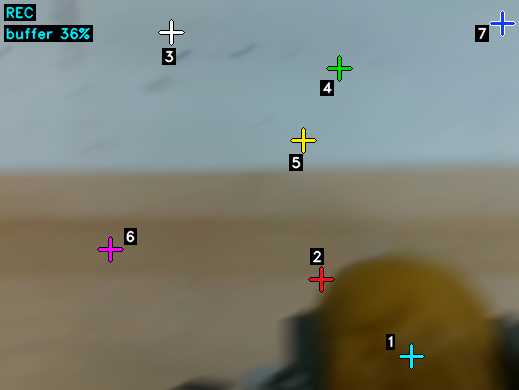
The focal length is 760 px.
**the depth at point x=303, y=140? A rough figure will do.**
about 33 centimetres

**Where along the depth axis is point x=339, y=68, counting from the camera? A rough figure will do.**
about 33 centimetres

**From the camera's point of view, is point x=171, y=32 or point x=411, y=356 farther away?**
point x=171, y=32

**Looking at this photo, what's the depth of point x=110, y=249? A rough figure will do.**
about 31 centimetres

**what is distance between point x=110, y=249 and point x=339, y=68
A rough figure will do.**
about 13 centimetres

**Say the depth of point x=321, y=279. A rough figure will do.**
about 29 centimetres

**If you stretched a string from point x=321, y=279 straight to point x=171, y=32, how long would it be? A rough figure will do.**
about 14 centimetres

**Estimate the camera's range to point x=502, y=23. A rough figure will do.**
about 33 centimetres

